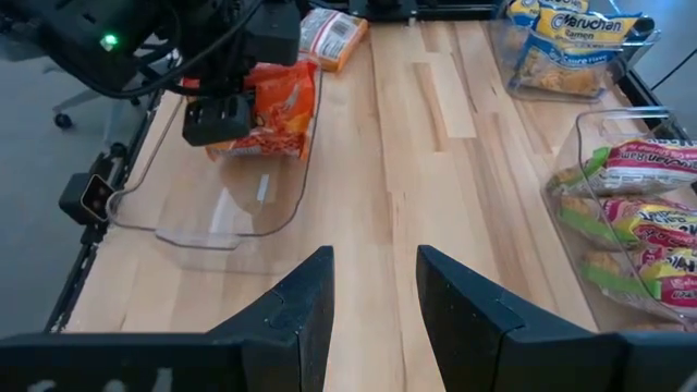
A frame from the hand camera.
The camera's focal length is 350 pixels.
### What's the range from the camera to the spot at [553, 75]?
Roughly 521 millimeters.

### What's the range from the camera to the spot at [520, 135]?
Roughly 501 millimeters.

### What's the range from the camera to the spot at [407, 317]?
Roughly 355 millimeters.

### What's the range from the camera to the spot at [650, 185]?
Roughly 363 millimeters.

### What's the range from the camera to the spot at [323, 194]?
Roughly 441 millimeters.

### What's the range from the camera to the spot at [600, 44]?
Roughly 489 millimeters.

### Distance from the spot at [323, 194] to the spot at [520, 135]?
That's roughly 295 millimeters.

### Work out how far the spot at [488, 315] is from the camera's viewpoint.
Roughly 64 millimeters from the viewpoint.

